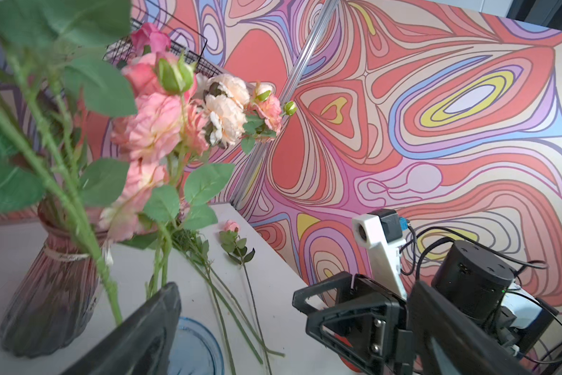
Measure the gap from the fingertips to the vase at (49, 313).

439 millimeters.

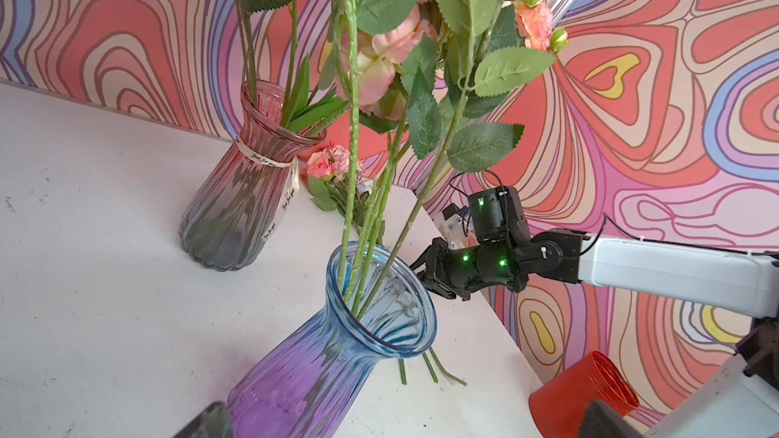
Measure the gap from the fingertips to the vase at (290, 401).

237 millimeters.

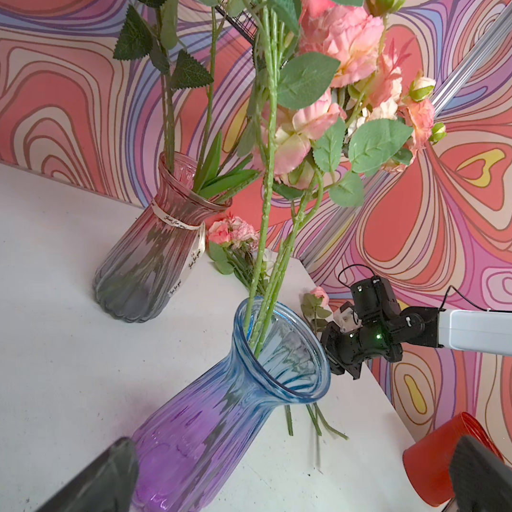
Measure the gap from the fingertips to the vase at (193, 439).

228 millimeters.

